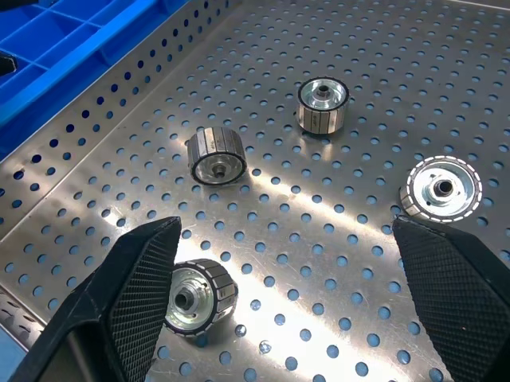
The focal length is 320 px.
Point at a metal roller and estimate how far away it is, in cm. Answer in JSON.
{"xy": [323, 95], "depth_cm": 22.6}
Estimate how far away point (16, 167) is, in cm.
21.4
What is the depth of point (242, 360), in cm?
17.2
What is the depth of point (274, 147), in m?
0.242
